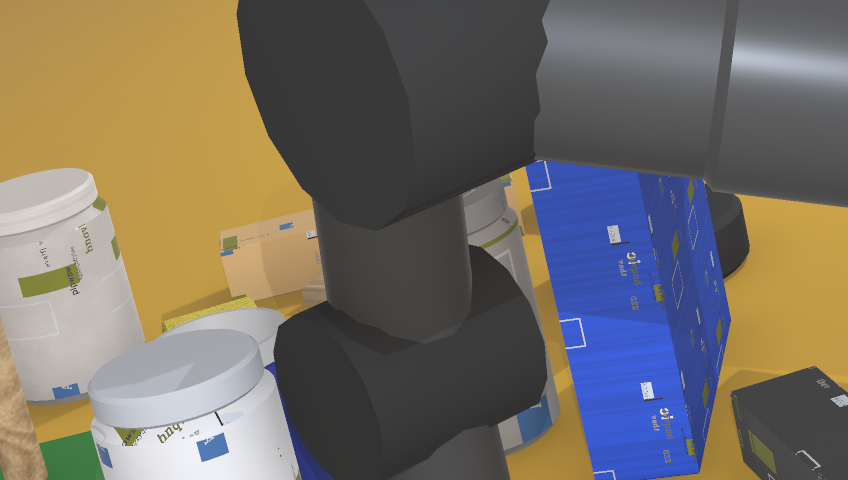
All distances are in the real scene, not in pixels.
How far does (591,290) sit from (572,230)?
3.1 cm

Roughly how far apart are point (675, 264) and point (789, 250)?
0.847ft

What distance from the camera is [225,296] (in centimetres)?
158.0

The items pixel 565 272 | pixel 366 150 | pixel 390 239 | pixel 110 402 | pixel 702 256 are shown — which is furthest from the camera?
pixel 702 256

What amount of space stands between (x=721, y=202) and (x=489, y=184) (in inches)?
9.75

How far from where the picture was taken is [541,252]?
1520 millimetres

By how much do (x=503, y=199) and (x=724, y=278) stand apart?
0.768ft

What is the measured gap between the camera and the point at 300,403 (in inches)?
40.49

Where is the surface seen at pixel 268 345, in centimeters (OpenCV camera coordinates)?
(-8.1, 5.5, 124.9)

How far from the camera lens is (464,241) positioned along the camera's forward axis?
995 mm

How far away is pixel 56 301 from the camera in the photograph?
4.692ft

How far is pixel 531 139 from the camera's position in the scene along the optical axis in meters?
0.625

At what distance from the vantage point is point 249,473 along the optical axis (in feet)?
3.446

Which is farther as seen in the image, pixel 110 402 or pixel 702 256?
pixel 702 256

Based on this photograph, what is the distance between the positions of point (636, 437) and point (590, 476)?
39mm

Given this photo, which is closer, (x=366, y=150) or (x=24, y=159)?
(x=366, y=150)

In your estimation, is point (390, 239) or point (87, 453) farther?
point (87, 453)

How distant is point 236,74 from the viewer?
7.096ft

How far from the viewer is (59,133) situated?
2.104 m

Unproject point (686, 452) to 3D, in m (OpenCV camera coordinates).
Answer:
(0.126, 0.102, 1.160)

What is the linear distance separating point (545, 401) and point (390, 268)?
11.26 inches

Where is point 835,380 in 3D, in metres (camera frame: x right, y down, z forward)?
(0.210, 0.072, 1.231)

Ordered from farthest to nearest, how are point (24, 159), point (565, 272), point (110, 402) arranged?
1. point (24, 159)
2. point (565, 272)
3. point (110, 402)
